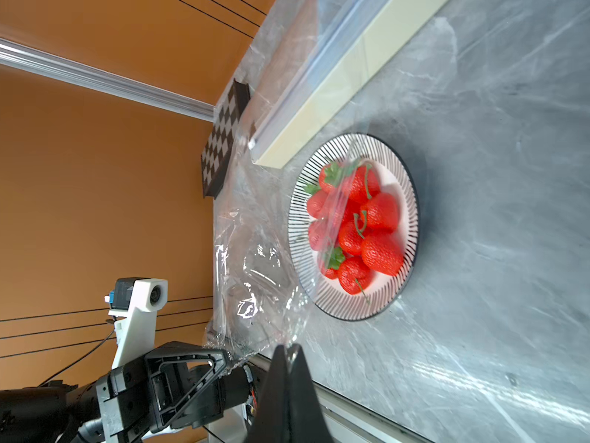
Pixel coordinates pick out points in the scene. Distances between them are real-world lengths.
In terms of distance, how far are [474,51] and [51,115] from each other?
0.948 metres

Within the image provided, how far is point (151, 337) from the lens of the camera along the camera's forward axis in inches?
10.80

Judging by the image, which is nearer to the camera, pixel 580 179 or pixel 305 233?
pixel 580 179

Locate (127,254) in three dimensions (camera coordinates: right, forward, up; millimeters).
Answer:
(-485, 703, -89)

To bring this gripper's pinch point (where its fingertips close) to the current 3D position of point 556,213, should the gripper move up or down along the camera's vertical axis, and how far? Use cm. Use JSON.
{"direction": "up", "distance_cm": 5.4}

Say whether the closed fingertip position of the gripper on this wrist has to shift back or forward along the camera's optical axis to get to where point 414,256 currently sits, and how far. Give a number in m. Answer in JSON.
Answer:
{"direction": "forward", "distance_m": 0.123}

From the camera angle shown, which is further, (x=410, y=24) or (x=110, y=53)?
(x=110, y=53)

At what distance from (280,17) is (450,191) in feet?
1.653

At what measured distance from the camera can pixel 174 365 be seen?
10.34 inches

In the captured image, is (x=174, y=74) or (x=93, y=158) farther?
(x=174, y=74)

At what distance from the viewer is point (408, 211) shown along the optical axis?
0.782 feet

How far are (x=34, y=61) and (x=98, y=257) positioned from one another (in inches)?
20.48

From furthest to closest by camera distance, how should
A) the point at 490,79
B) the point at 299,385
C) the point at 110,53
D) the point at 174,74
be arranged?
the point at 174,74 → the point at 110,53 → the point at 490,79 → the point at 299,385

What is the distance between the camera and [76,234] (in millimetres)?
646

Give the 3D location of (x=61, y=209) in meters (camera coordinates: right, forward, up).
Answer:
(-0.618, 0.636, 0.030)

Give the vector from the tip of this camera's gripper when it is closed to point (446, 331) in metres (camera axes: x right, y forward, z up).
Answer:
(0.142, 0.139, -0.046)

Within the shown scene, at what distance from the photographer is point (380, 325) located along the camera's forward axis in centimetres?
29.1

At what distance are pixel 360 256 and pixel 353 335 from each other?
10.9 centimetres

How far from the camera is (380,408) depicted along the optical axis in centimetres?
28.7

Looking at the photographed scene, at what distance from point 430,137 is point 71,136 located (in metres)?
0.888

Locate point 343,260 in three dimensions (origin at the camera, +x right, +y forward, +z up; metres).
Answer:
(0.057, 0.292, -0.042)

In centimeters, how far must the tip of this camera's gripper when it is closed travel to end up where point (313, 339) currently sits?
31.2

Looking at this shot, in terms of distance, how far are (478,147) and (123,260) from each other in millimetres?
822

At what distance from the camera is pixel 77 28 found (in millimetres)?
593

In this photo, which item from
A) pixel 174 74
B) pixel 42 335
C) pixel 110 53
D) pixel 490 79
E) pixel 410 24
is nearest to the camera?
pixel 490 79

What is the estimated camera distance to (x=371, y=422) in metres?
0.297

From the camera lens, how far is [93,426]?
246 millimetres
